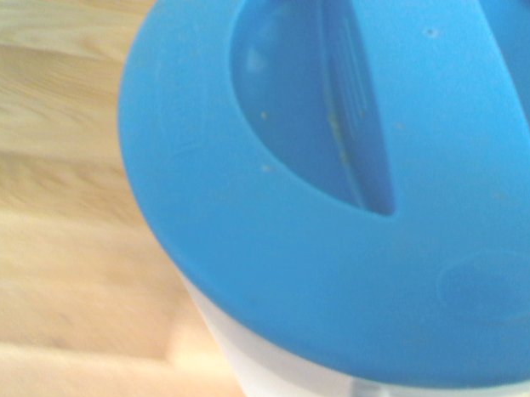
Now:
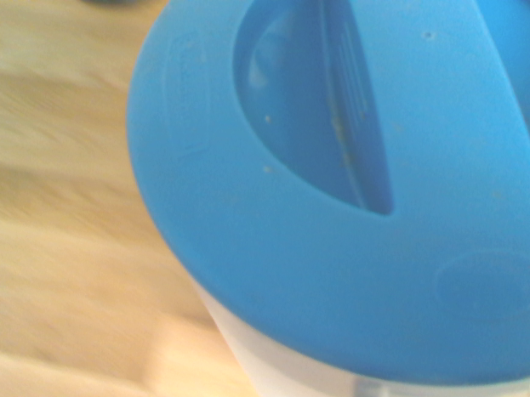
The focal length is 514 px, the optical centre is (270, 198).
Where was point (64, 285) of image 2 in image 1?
[69, 270]
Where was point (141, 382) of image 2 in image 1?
[166, 359]
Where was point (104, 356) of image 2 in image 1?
[124, 338]
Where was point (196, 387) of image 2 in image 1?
[220, 358]
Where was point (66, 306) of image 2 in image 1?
[76, 292]
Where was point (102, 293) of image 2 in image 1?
[111, 276]
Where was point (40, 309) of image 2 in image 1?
[48, 298]
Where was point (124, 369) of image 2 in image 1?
[147, 349]
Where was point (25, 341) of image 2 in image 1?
[38, 332]
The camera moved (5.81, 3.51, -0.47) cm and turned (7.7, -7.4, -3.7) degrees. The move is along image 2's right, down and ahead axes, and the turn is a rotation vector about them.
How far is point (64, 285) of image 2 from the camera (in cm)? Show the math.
Match in image 1: (69, 270)
Lens distortion: small
With the camera's turn undone = (69, 270) rotated by (-7.7, 7.4, 3.7) degrees = (132, 327)
Parallax in x = 132 - 64 = 68 px
Pixels from centre = 132 - 270 = -138 px
Depth = (focal length · move right - pixels from centre · move ahead) / parallax = (514 · 5.81 - (-138) · (-0.47)) / 68 = (2986.34 - 64.86) / 68 = 2921.48 / 68 = 43.0 cm
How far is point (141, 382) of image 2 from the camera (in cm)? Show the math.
Match in image 1: (166, 359)
Lens distortion: small
With the camera's turn undone = (166, 359) rotated by (-7.7, 7.4, 3.7) degrees = (217, 429)
Parallax in x = 217 - 141 = 76 px
Pixels from centre = 217 - 270 = -53 px
Depth = (focal length · move right - pixels from centre · move ahead) / parallax = (514 · 5.81 - (-53) · (-0.47)) / 76 = (2986.34 - 24.91) / 76 = 2961.43 / 76 = 39.0 cm
